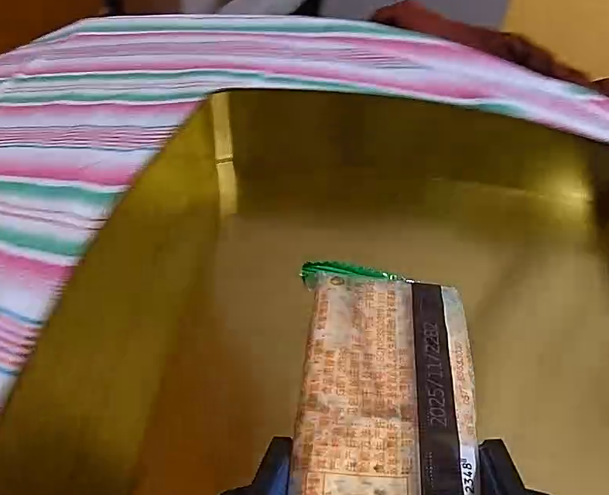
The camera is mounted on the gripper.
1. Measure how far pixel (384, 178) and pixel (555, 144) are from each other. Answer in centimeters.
It's about 10.7 centimeters.
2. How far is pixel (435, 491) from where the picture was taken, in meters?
Its depth is about 0.094 meters.
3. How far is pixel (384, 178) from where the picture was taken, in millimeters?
It's roughly 285 millimeters from the lens.
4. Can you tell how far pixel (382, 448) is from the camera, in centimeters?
The depth is 10.3 centimeters.
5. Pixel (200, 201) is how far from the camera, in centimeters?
Its depth is about 26.7 centimeters.
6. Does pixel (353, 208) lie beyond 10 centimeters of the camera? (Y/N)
Y
